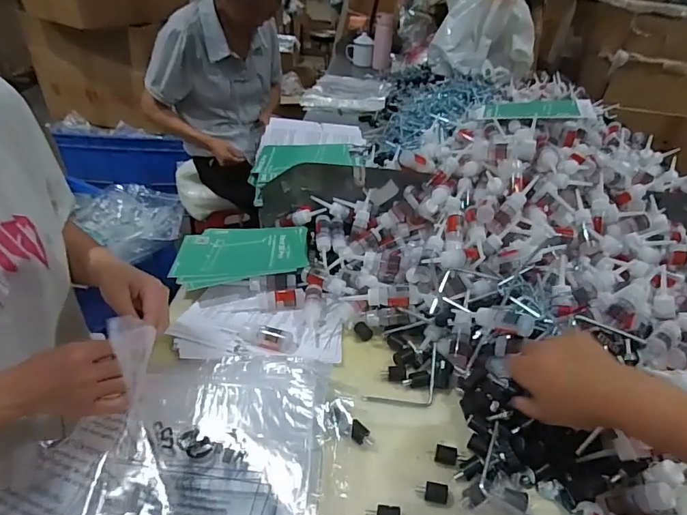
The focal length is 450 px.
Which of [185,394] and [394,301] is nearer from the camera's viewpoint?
[185,394]

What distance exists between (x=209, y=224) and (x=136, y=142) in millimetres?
1013

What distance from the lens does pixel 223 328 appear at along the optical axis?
65.2 centimetres

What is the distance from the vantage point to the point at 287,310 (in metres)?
0.687

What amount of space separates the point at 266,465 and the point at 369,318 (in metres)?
0.251

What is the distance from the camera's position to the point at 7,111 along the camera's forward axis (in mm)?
567

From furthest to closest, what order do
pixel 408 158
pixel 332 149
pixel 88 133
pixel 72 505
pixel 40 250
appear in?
pixel 88 133 > pixel 332 149 > pixel 408 158 > pixel 40 250 > pixel 72 505

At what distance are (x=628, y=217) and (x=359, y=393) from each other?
20.42 inches

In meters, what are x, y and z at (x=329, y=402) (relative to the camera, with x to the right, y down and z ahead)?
(-0.015, 0.164, 0.499)

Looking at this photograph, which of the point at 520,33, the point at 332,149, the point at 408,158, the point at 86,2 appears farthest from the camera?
the point at 86,2

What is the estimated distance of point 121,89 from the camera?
7.091 feet

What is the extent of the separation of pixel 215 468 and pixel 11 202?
394 millimetres

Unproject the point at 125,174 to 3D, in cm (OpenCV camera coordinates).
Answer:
(-108.6, -40.3, 241.7)

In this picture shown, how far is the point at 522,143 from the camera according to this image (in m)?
0.762

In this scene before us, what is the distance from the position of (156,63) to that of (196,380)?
1.110m

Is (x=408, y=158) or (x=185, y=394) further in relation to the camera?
(x=408, y=158)

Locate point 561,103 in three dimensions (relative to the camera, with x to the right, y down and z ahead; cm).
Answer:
(43.9, -30.5, 91.7)

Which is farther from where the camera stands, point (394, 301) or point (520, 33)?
point (520, 33)

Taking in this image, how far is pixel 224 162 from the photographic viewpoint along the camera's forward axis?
143.7 cm

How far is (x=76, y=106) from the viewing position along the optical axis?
2197 mm

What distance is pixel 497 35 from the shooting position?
1.439 meters

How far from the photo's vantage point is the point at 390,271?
706 millimetres

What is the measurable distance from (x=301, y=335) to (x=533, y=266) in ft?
1.140
